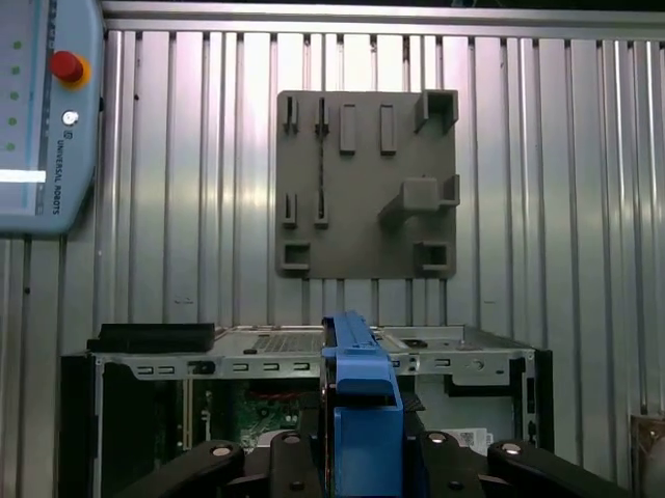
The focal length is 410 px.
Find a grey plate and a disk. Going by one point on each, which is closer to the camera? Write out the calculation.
Grey plate: at (364, 187), depth ≈ 47.5 cm
Disk: at (353, 354), depth ≈ 14.6 cm
Depths: 14.6 < 47.5
Answer: disk
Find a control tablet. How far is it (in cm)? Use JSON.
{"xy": [47, 115], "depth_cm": 44.2}
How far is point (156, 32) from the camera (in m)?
0.487
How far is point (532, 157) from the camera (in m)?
0.494
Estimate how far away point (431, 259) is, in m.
0.452
